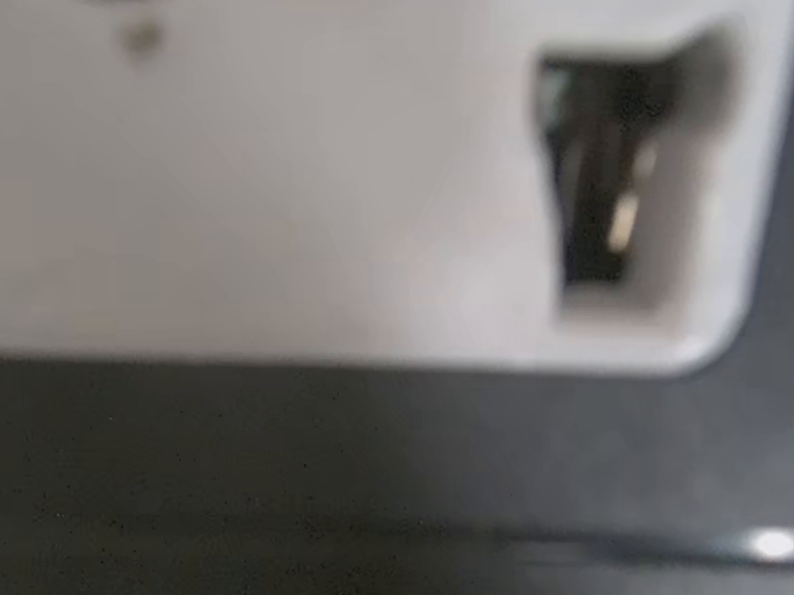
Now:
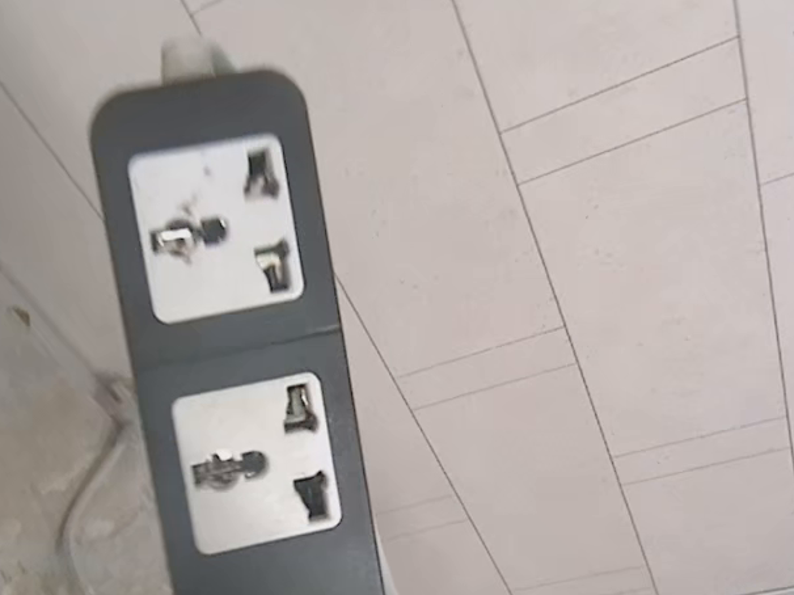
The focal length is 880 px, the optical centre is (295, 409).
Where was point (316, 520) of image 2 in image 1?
moved
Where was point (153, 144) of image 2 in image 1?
moved
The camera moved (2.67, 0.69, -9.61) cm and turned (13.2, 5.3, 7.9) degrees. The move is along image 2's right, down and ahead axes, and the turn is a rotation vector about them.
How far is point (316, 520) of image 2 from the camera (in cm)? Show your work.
Match in image 1: it moved, so can't triangulate
Depth ≈ 19.8 cm
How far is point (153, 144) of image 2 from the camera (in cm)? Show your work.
Match in image 1: it moved, so can't triangulate
Depth ≈ 18.8 cm
